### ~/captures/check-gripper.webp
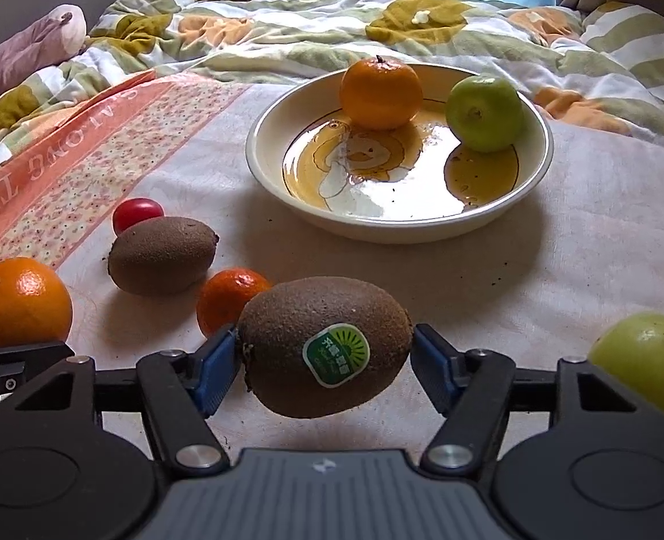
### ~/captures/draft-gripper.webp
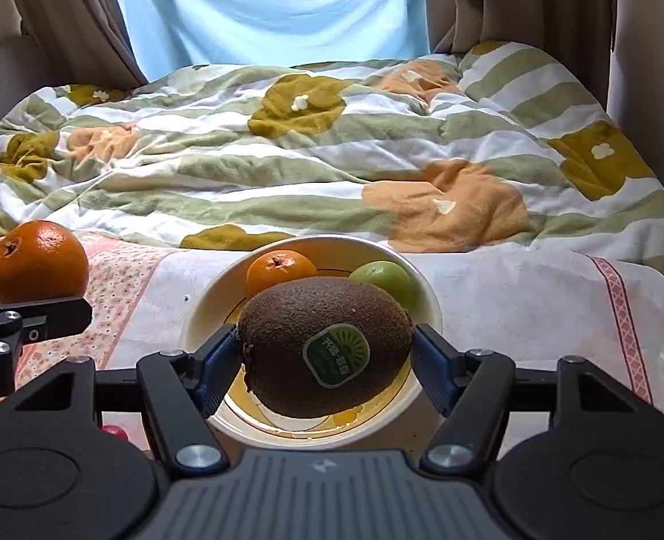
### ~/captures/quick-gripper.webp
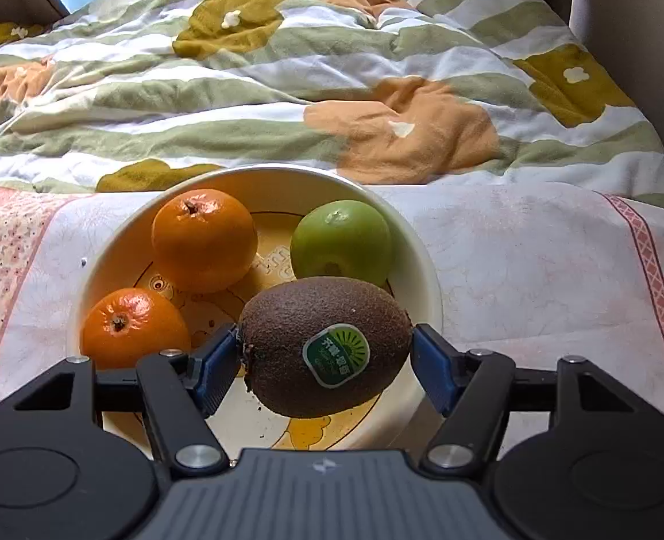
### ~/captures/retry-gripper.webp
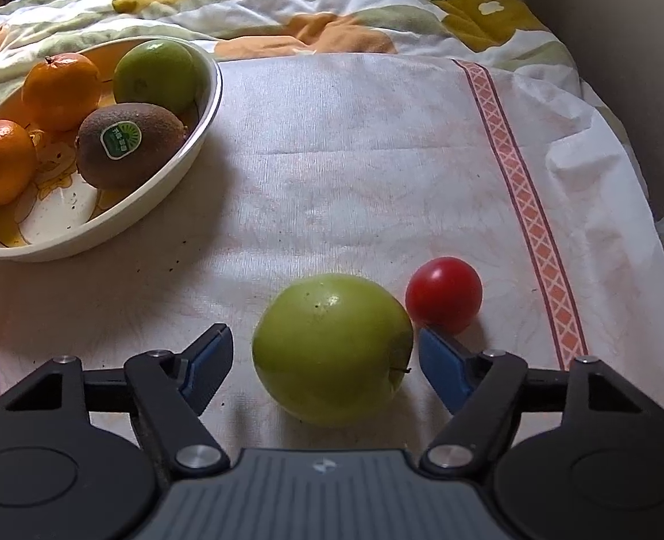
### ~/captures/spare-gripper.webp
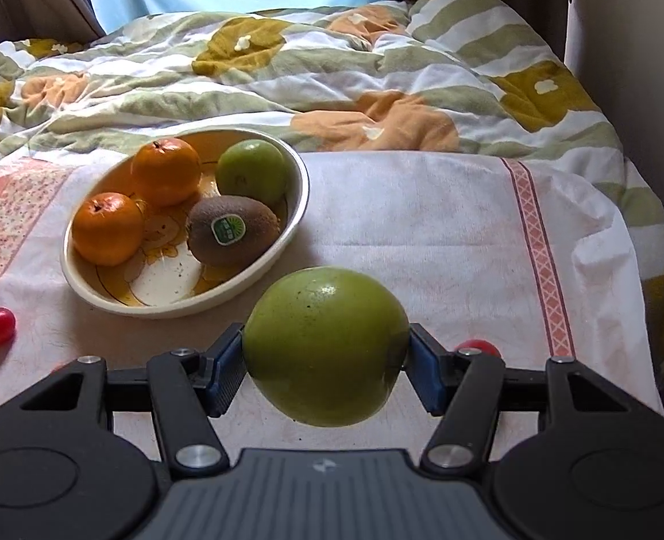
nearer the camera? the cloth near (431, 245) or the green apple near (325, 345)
the green apple
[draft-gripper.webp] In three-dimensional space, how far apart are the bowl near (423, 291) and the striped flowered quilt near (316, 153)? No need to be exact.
roughly 0.60 metres
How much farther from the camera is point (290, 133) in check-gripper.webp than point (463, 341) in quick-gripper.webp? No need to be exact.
0.08 metres
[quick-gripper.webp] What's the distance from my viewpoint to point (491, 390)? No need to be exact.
roughly 0.08 metres
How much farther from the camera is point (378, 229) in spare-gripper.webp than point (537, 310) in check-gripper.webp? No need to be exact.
0.12 metres
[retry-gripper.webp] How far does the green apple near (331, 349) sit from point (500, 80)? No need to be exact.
roughly 0.24 metres
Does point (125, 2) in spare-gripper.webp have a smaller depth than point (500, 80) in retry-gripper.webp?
nope
